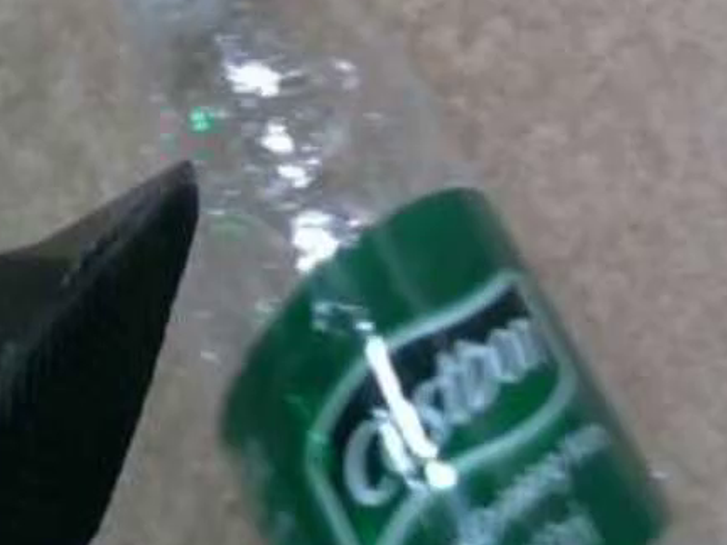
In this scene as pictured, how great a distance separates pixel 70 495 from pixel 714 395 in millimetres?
175

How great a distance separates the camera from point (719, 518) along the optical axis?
207 mm

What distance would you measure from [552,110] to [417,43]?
0.042m

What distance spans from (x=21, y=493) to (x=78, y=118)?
146 millimetres

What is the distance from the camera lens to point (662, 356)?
21.6cm

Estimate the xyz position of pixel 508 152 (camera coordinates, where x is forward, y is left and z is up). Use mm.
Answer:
(227, -41, 25)

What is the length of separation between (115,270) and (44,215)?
12.1 cm

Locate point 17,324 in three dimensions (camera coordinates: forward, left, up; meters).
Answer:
(0.087, 0.033, -0.004)

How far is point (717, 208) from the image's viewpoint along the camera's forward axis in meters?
0.229

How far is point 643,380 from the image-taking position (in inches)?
8.41

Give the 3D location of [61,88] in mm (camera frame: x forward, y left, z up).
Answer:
(219, 75, 35)

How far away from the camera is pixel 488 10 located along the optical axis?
0.785ft

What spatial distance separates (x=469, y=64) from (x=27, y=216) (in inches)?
4.63

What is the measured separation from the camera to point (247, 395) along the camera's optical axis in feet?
0.550

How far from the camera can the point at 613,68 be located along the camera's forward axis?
0.780 feet

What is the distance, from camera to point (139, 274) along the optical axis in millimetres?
105

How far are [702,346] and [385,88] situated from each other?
0.103 m

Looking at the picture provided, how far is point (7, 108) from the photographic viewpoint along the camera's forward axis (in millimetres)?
217
